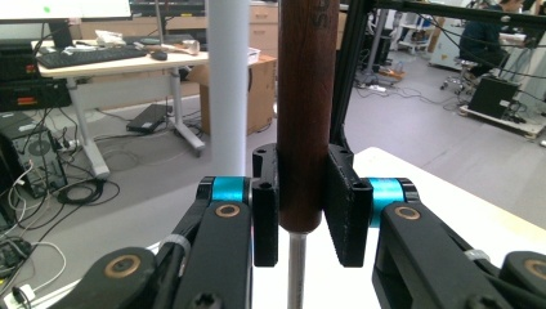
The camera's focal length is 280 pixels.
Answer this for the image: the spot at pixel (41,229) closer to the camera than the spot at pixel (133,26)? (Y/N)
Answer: Y
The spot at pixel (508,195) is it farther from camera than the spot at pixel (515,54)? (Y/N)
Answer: N
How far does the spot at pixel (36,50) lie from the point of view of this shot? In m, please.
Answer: 1.23 m
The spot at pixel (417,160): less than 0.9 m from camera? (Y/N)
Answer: N
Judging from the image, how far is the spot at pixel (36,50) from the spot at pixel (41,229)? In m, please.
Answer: 0.80 m
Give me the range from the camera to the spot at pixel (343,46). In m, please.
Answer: 1.43 m
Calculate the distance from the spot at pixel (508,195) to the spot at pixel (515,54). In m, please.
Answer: 1.98 m
